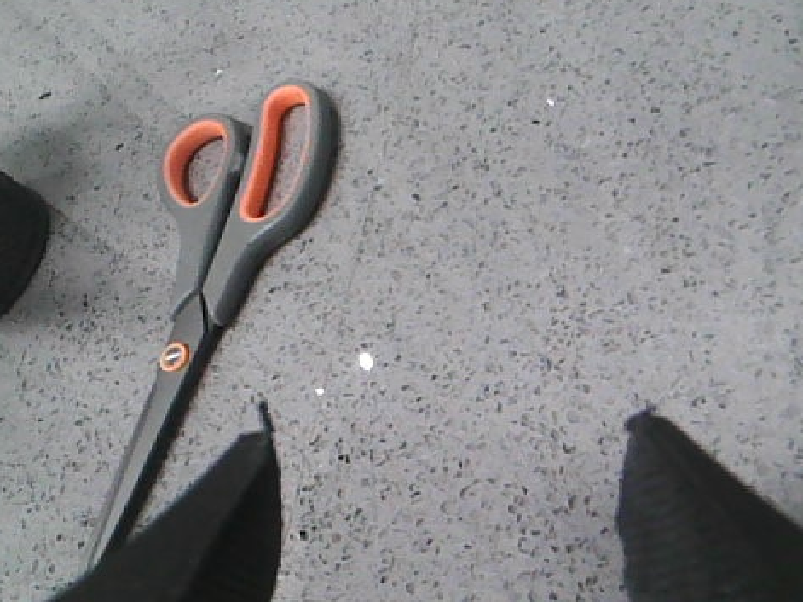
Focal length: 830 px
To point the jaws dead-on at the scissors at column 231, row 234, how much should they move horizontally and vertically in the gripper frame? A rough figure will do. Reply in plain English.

It's 0.08 m to the left and 0.03 m down in the gripper's frame.

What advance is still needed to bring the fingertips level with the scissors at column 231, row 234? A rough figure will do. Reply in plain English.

Around 0.19 m to go.

